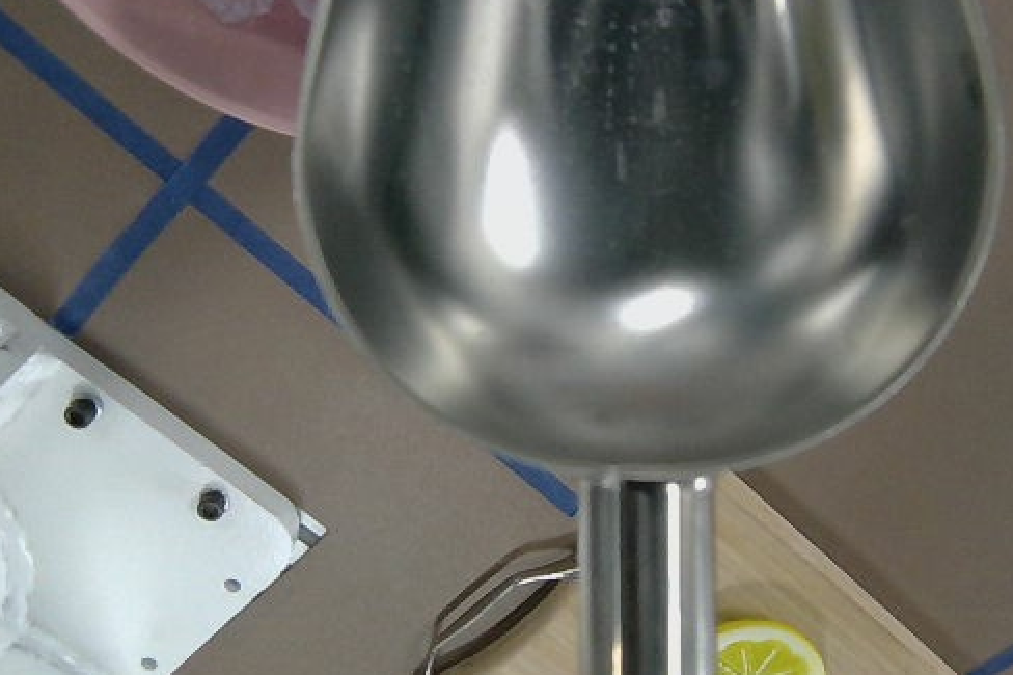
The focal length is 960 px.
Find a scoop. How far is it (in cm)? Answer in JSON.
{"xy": [646, 160], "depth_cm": 11.3}
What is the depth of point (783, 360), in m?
0.118
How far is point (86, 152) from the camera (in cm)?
33.0
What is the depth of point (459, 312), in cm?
12.0
